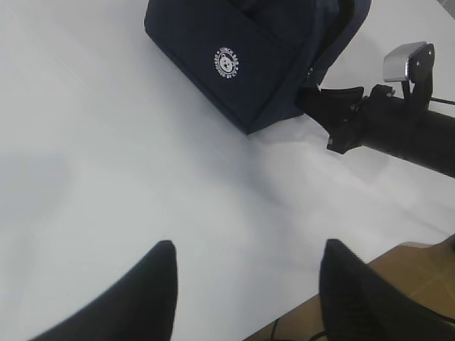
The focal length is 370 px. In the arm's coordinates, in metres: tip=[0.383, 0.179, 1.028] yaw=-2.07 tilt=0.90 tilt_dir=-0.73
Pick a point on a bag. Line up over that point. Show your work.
Bag: at (250, 51)
Going straight down, the gripper lands at: (164, 335)
Offset right in the picture: about 0.045 m
Offset up in the picture: about 0.252 m
Picture right, in the arm's axes = (cos(yaw), sin(yaw)) = (cos(-2.07), sin(-2.07)) = (-0.479, -0.878)
Picture up, in the arm's axes = (-sin(yaw), cos(yaw)) = (0.878, -0.479)
Move = offset right * picture right + offset up * picture up = 0.045 * (-0.479, -0.878) + 0.252 * (0.878, -0.479) = (0.200, -0.160) m
Goal = tip + move = (0.383, 0.179) + (0.200, -0.160) = (0.583, 0.019) m
Length of the move = sqrt(0.200^2 + (-0.160)^2) = 0.256 m
Lined up before moving (within 0.02 m)? 0.256 >= 0.02, so no
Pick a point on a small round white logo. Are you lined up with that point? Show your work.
Small round white logo: at (226, 62)
Going straight down, the gripper lands at: (164, 335)
Offset right in the picture: about 0.028 m
Offset up in the picture: about 0.266 m
Picture right, in the arm's axes = (cos(yaw), sin(yaw)) = (cos(-2.07), sin(-2.07)) = (-0.479, -0.878)
Picture up, in the arm's axes = (-sin(yaw), cos(yaw)) = (0.878, -0.479)
Move = offset right * picture right + offset up * picture up = 0.028 * (-0.479, -0.878) + 0.266 * (0.878, -0.479) = (0.220, -0.152) m
Goal = tip + move = (0.383, 0.179) + (0.220, -0.152) = (0.603, 0.027) m
Length of the move = sqrt(0.220^2 + (-0.152)^2) = 0.267 m
Lined up (within 0.02 m)? 0.267 >= 0.02, so no
